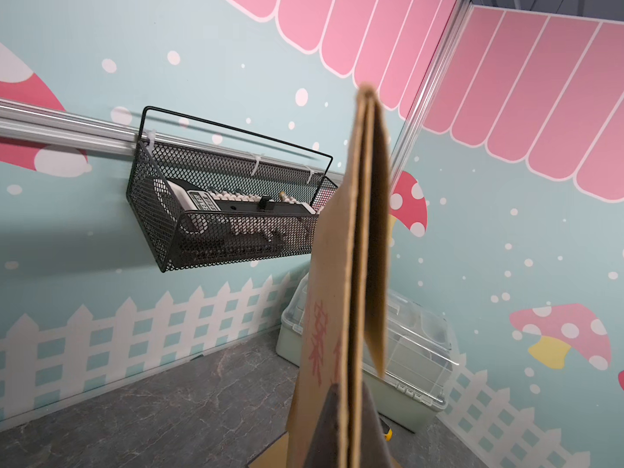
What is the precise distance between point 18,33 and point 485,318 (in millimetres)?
927

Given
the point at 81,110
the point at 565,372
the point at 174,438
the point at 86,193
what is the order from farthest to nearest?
the point at 565,372 → the point at 174,438 → the point at 86,193 → the point at 81,110

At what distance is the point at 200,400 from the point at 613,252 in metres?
0.88

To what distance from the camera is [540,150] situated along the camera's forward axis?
0.63 metres

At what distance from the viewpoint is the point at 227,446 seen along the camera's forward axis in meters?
0.53

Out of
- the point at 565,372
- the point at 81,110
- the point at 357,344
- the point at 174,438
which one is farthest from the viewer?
the point at 565,372

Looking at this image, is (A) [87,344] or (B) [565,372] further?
(B) [565,372]

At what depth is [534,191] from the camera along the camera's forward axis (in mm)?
635

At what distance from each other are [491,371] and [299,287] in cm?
54.0

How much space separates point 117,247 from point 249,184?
0.22 metres

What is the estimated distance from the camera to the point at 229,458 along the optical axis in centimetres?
51.5

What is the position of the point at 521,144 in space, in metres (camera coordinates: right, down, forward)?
(0.512, -0.204, 0.653)

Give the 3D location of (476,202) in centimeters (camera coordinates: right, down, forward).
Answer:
(44.1, -8.0, 72.9)

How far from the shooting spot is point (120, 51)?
38.9cm

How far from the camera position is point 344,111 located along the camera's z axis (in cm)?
68.0

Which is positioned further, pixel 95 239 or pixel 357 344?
pixel 95 239

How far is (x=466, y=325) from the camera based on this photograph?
748 mm

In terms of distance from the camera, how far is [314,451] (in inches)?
2.64

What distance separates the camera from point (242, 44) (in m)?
0.48

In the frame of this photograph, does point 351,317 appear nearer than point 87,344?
Yes

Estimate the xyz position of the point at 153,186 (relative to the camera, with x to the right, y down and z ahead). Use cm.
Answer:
(-19.1, -5.4, 38.8)

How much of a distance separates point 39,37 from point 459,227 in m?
0.82

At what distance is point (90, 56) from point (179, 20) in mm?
116
